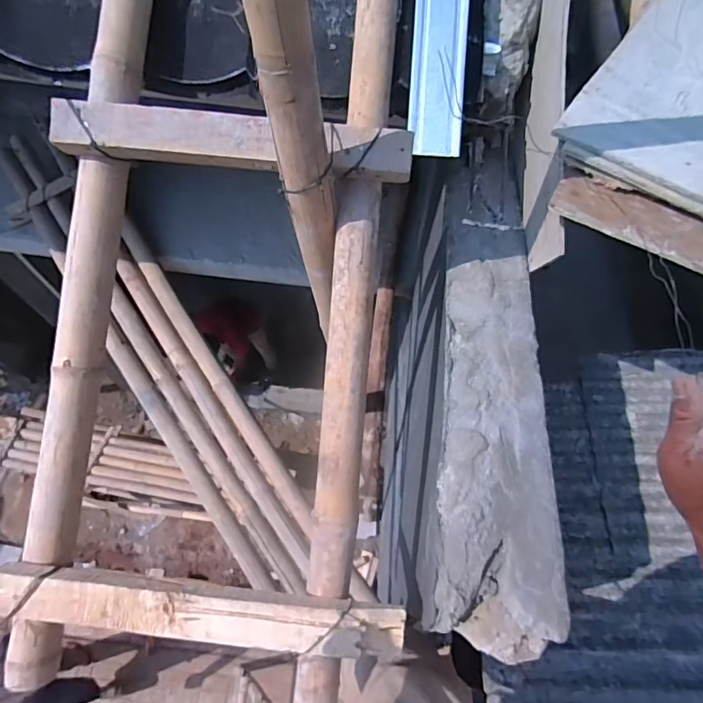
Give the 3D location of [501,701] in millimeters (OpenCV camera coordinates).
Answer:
(318, 739, 971)

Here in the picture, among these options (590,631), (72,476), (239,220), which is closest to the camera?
(72,476)

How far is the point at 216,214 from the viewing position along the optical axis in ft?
5.08

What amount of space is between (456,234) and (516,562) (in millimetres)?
519

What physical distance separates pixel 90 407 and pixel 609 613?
1.13 metres

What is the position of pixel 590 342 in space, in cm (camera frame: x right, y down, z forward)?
(69.4, -2.4, 132.4)

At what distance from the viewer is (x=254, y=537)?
129.6 centimetres

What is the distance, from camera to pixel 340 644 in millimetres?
572

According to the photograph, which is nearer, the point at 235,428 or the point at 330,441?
the point at 330,441

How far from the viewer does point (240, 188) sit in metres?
1.52

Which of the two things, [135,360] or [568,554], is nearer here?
[568,554]

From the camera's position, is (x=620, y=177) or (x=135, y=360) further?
(x=135, y=360)

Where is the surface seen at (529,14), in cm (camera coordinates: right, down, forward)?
(27.6, -51.9, 72.1)

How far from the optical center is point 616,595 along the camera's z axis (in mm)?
1042

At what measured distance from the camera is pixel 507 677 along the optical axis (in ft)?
3.26

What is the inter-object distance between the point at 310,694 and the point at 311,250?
0.58 metres

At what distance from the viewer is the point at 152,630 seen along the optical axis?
592 millimetres

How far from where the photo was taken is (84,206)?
661mm

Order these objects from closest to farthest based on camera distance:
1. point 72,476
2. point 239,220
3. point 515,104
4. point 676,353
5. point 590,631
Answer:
point 72,476 < point 515,104 < point 590,631 < point 676,353 < point 239,220

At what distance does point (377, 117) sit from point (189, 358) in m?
1.01

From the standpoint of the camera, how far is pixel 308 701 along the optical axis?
1.988ft

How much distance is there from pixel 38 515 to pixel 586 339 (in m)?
1.30

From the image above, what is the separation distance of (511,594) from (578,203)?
0.52m
